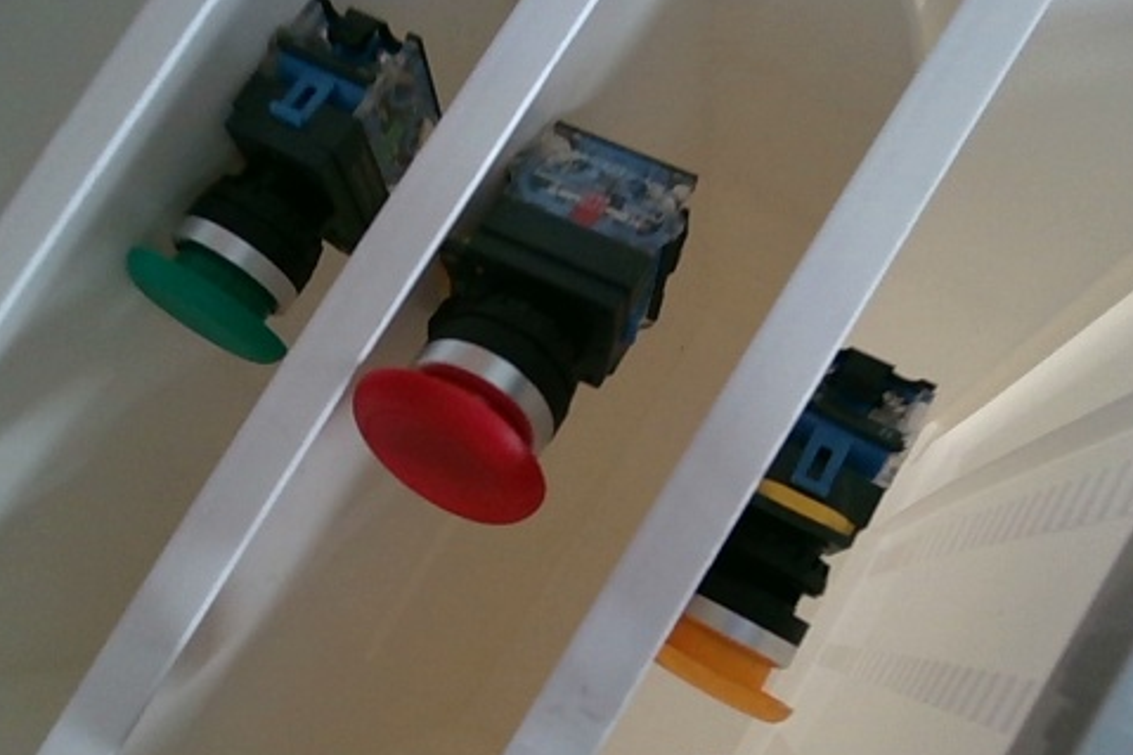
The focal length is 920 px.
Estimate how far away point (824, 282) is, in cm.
13.7
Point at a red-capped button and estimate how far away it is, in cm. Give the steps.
Pixel: (445, 429)
Edges: (362, 382), (543, 495)
Size in pixels = sqrt((543 - 362)^2 + (495 - 382)^2) = 213 px
True size ≈ 3.7 cm
Depth = focal length * true size / size in pixels = 920 * 3.7 / 213 = 16.0 cm
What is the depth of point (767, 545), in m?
0.189
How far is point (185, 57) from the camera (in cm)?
17.4
